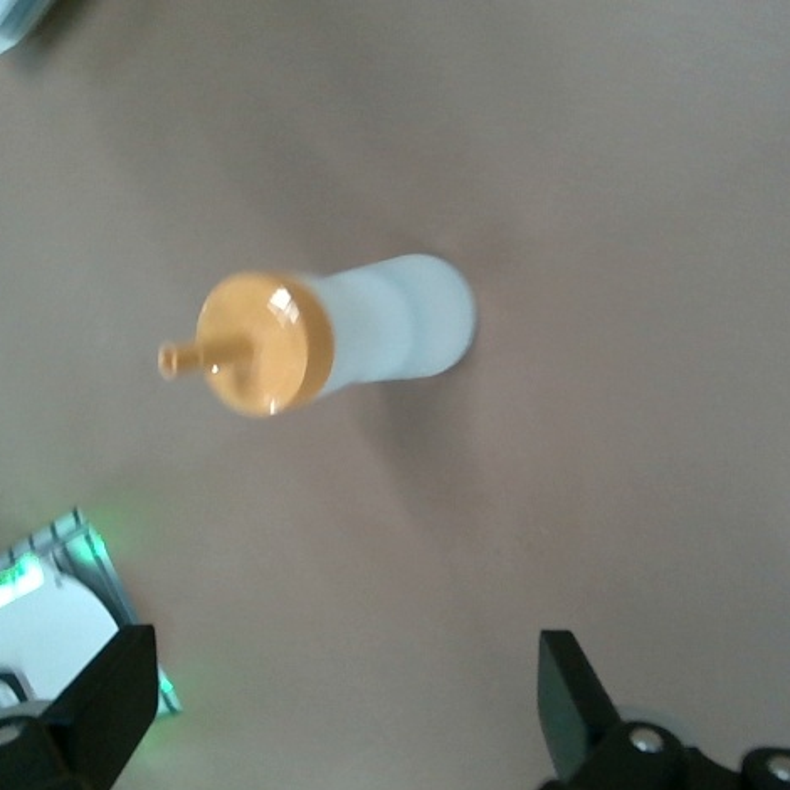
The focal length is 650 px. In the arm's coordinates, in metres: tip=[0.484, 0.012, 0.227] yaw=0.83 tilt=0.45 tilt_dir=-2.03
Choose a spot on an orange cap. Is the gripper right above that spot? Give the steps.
Orange cap: pixel (261, 345)
Where the gripper would land: (543, 424)
Offset right in the image ~ -0.074 m
Offset up in the image ~ 0.063 m
Image right, in the arm's axes = (cos(yaw), sin(yaw)) = (cos(0.83), sin(0.83)) = (0.675, 0.738)
Image up, in the arm's axes = (-sin(yaw), cos(yaw)) = (-0.738, 0.675)
Move = offset right * image right + offset up * image up = -0.074 * (0.675, 0.738) + 0.063 * (-0.738, 0.675) = (-0.096, -0.012) m
Goal = tip + move = (0.484, 0.012) + (-0.096, -0.012) = (0.388, 0.000) m
Distance to move = sqrt((-0.096)**2 + (-0.012)**2) = 0.097 m
Lined up (within 0.02 m)? 0.097 >= 0.02, so no
